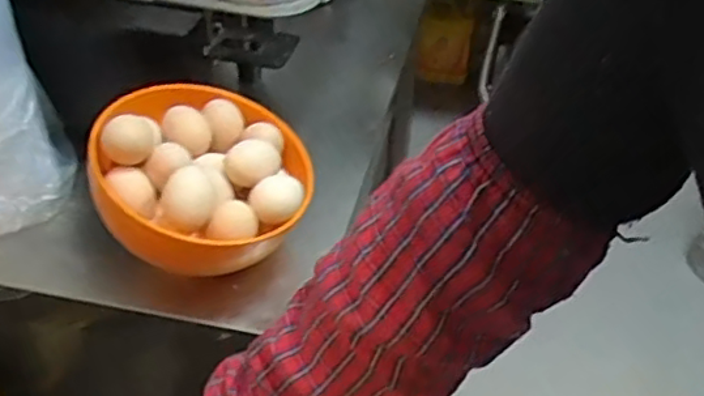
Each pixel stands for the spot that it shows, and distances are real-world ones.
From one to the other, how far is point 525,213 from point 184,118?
447mm

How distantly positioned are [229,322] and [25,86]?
0.985 ft

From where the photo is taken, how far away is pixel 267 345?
425mm

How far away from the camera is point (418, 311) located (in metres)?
0.358

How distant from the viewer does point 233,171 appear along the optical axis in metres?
0.668

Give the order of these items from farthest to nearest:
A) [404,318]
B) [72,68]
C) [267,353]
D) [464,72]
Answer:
[464,72]
[72,68]
[267,353]
[404,318]

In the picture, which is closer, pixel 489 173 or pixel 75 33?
pixel 489 173

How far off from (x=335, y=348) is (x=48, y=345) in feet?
1.848

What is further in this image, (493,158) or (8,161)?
(8,161)

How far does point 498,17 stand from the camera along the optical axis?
6.866 ft

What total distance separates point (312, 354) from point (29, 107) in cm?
45.6

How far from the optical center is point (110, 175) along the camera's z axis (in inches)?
24.61

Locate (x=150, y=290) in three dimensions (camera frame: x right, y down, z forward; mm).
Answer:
(-189, 87, 691)

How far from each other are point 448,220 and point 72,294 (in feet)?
1.528

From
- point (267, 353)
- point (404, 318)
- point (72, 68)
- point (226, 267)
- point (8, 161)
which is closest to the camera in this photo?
point (404, 318)

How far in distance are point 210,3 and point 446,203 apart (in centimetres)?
50.2

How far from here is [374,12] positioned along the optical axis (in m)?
1.198

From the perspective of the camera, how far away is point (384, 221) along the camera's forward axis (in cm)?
37.0

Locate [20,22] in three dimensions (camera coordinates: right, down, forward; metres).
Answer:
(-0.329, -0.174, 0.729)

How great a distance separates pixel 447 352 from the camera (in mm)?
371

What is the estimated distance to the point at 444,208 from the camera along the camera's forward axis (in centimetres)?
33.2

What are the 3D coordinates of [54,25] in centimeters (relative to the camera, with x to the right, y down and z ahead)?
(-30.2, -17.5, 74.4)

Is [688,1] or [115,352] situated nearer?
[688,1]
